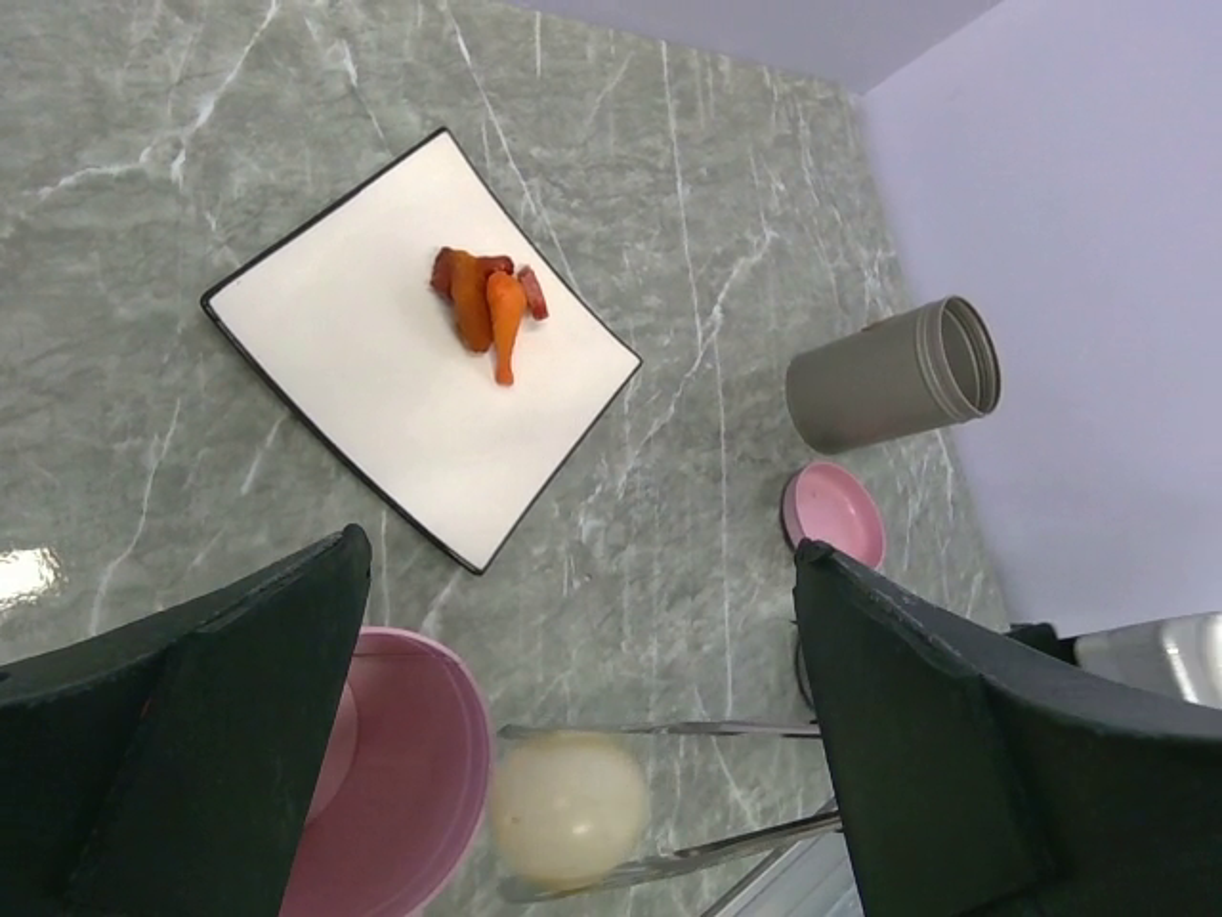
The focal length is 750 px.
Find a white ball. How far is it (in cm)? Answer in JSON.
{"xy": [569, 797], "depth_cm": 21.6}
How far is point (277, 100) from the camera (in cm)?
45.5
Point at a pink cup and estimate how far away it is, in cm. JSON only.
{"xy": [396, 810], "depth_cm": 32.9}
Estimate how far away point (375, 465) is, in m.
0.432
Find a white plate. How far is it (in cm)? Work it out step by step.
Location: (333, 314)
Opposite edges: (320, 214), (549, 479)
Apparent size = sqrt((549 - 320)**2 + (479 - 214)**2) = 350 px
True size ~ 21.4 cm
Depth = focal length * true size / apparent size = 750 * 21.4 / 350 = 45.9 cm
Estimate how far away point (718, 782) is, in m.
0.564
